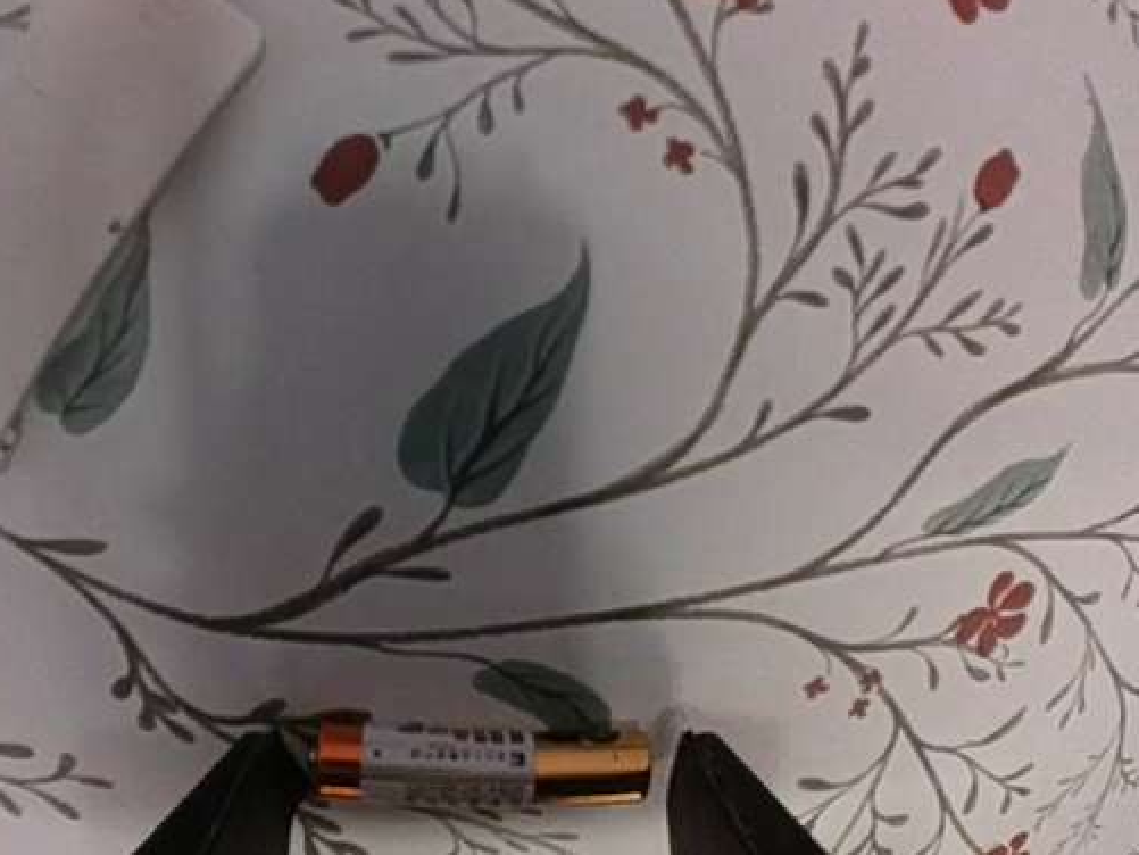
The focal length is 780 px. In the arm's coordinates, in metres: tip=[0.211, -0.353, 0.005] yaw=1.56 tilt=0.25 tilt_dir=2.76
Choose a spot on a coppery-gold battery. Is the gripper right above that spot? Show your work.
Coppery-gold battery: at (364, 762)
Where the gripper would land: (480, 778)
Offset right in the picture ≈ -0.015 m
Offset up in the picture ≈ 0.005 m
Picture right, in the arm's axes = (cos(yaw), sin(yaw)) = (cos(1.56), sin(1.56)) = (0.011, 1.000)
Picture up, in the arm's axes = (-sin(yaw), cos(yaw)) = (-1.000, 0.011)
Move = offset right × picture right + offset up × picture up = -0.015 × (0.011, 1.000) + 0.005 × (-1.000, 0.011) = (-0.005, -0.015) m
Goal = tip + move = (0.211, -0.353) + (-0.005, -0.015) = (0.206, -0.368) m
Length of the move = √((-0.005)² + (-0.015)²) = 0.016 m
Lined up (within 0.02 m)? 0.016 < 0.02, so yes
